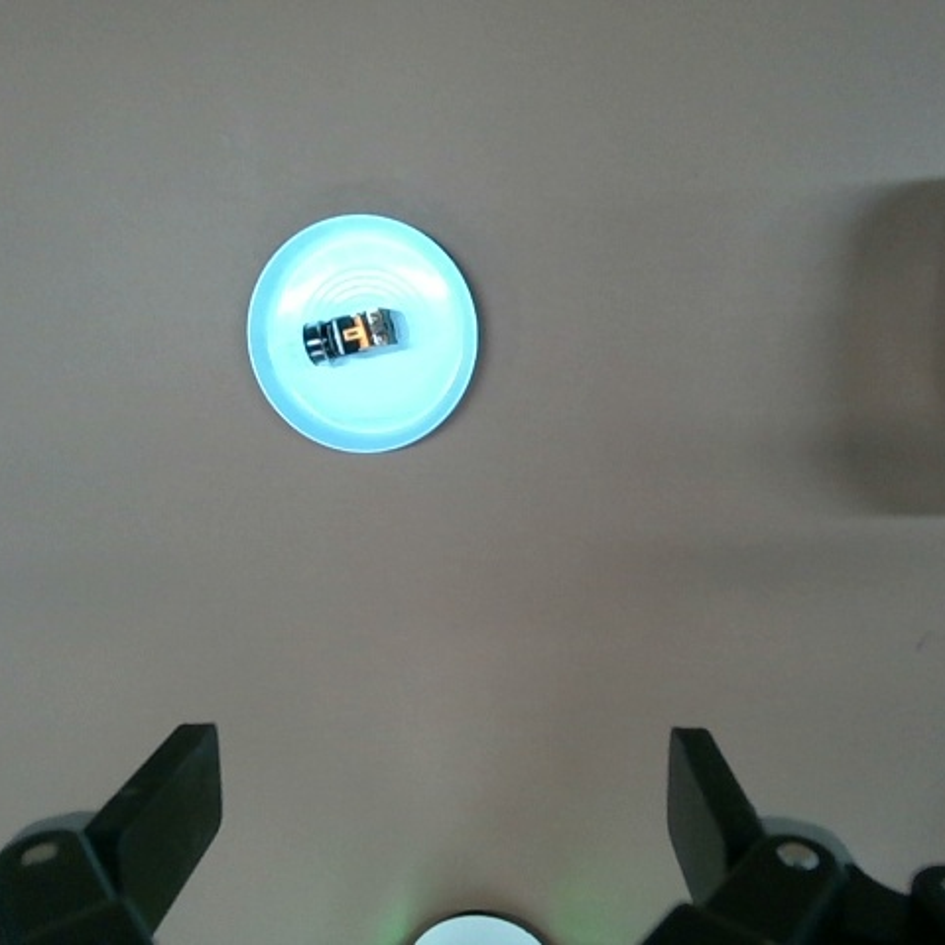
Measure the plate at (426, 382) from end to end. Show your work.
Real size ≈ 18.6 cm
Edges: (363, 215), (363, 451)
Size in pixels = 451 - 215 = 236 px
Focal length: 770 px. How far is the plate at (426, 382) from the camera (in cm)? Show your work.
Distance = focal length · real size / size in pixels = 770 · 18.6 / 236 = 60.7 cm
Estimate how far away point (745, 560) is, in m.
0.63
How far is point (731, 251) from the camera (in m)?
0.59
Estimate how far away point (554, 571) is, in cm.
64.4
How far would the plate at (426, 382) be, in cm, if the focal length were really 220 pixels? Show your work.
Distance = focal length · real size / size in pixels = 220 · 18.6 / 236 = 17.3 cm
